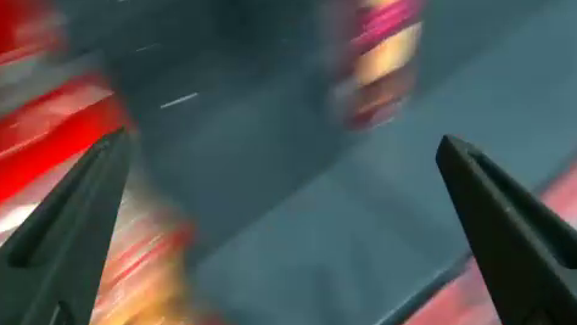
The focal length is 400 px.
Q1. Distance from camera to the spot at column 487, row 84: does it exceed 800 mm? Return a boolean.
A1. False

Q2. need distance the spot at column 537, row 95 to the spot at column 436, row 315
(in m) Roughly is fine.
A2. Approximately 0.25 m.

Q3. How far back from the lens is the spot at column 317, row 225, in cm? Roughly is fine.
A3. Approximately 36 cm.

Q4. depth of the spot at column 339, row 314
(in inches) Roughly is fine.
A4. Approximately 12 in.

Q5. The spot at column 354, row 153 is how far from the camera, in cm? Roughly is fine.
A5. Approximately 40 cm.

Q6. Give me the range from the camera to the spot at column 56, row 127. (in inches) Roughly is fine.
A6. Approximately 11 in.

